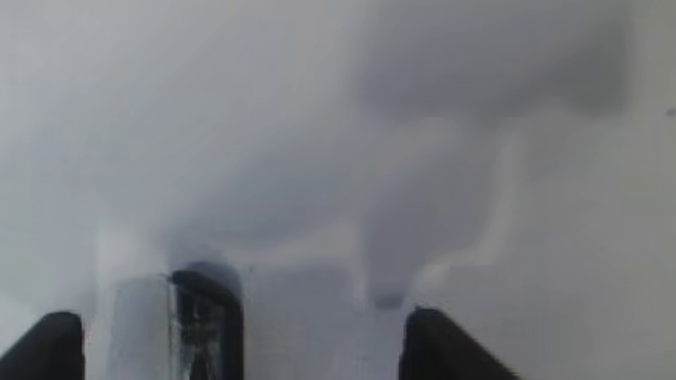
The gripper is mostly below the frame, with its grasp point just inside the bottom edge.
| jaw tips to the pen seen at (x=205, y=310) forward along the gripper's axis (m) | 0.015 |
